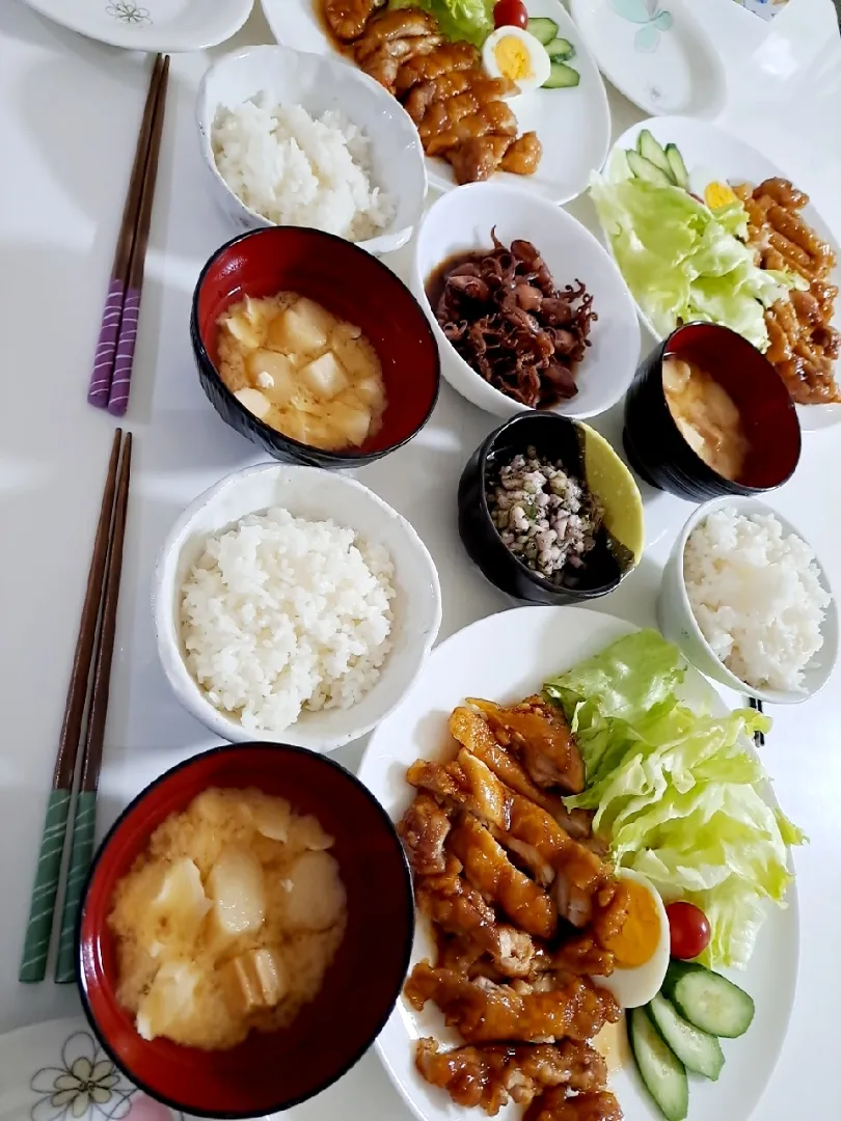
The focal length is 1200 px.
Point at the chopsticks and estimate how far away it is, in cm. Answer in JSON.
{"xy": [72, 738], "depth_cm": 45.2}
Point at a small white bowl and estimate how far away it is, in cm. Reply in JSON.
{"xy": [309, 506], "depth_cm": 51.5}
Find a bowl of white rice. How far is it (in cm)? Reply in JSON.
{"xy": [294, 606], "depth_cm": 48.6}
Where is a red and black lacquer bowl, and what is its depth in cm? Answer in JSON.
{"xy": [342, 298], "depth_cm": 56.2}
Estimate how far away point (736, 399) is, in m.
0.678
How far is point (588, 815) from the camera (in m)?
0.551
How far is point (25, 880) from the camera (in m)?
0.434
